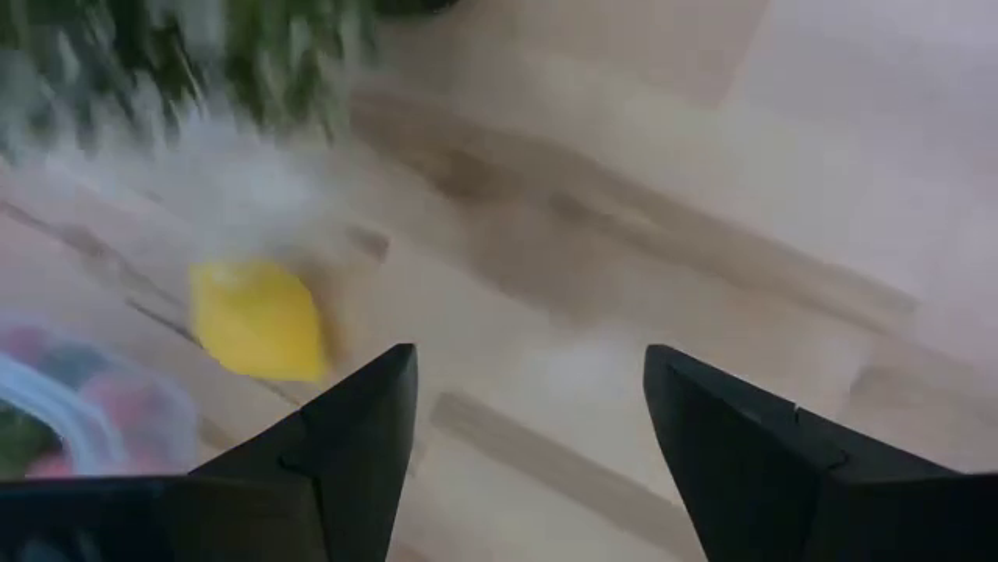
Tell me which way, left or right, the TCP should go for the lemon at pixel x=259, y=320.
left
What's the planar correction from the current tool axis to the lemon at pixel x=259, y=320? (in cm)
left: 10.7 centimeters and down: 3.1 centimeters
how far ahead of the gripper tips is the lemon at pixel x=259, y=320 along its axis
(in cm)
8.9 centimeters
